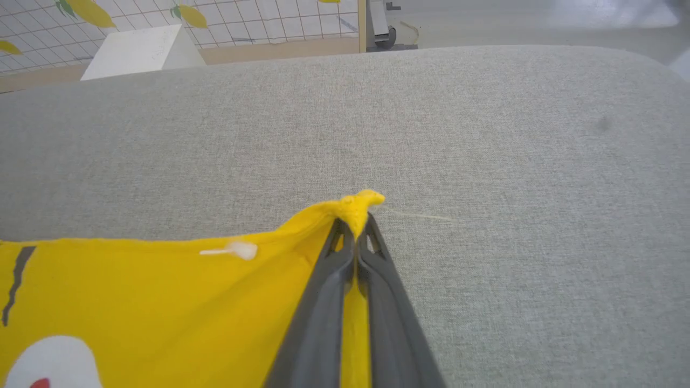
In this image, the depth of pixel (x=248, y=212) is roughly 17 cm.
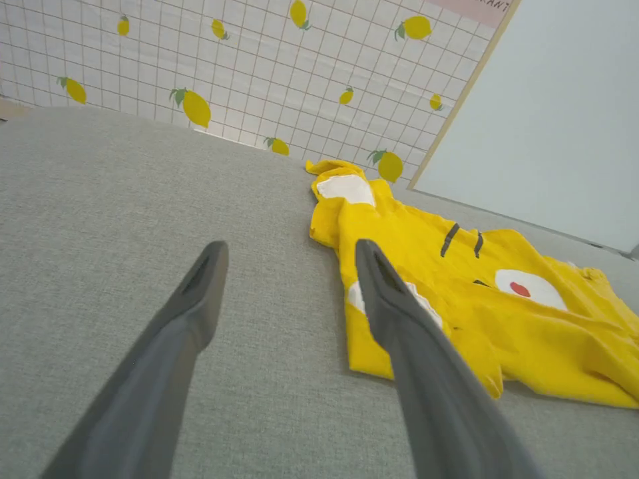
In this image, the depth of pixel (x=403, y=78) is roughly 85 cm.
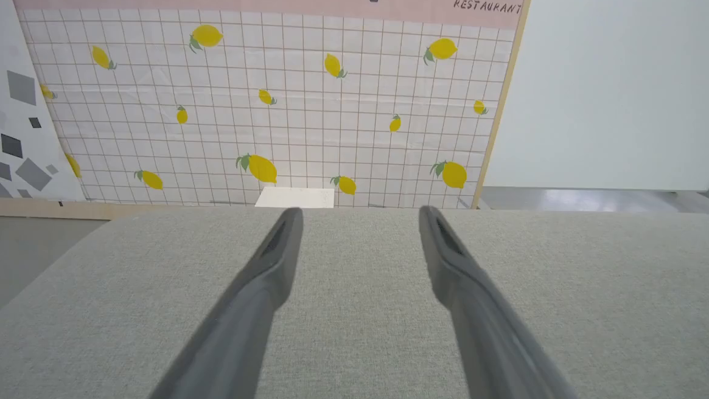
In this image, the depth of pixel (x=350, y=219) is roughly 39 cm.
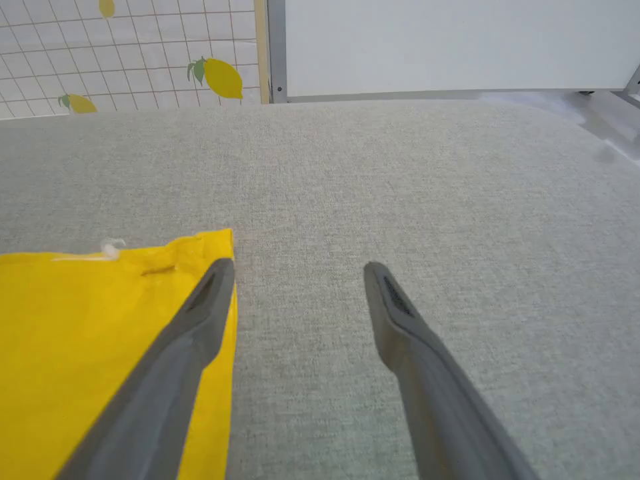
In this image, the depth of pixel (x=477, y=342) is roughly 14 cm.
